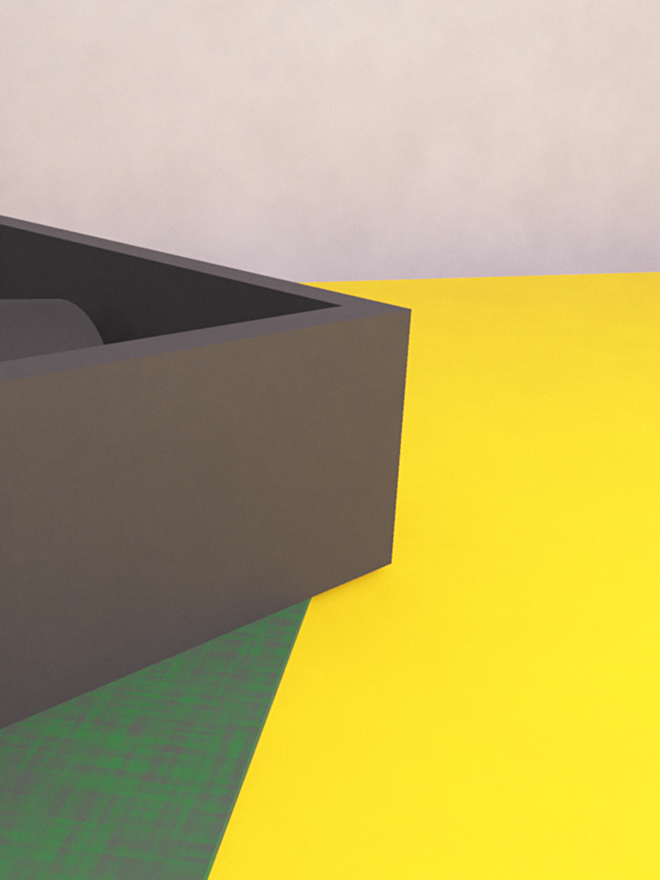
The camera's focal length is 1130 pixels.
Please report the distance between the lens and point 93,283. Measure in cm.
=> 37.8 cm
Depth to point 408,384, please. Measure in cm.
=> 52.6 cm
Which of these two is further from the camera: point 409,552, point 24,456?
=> point 409,552
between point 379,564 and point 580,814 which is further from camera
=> point 379,564
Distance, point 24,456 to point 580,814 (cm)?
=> 13.1 cm
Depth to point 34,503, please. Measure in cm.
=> 22.9 cm
